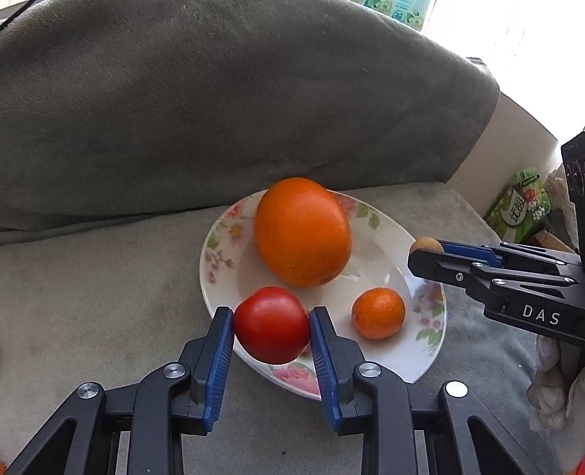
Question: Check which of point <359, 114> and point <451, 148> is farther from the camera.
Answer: Point <451, 148>

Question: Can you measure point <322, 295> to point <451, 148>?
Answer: 11.7in

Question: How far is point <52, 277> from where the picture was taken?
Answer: 6.3in

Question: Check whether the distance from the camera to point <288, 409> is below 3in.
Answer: No

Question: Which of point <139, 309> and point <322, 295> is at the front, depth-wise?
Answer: Point <139, 309>

